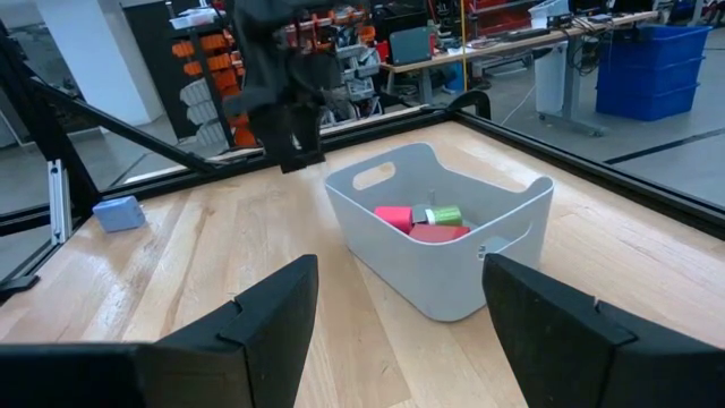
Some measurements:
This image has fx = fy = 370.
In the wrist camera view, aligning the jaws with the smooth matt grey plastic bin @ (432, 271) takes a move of one inch to the right and three inches down.
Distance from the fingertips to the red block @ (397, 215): eleven inches.
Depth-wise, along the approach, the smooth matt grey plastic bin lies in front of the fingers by five inches.
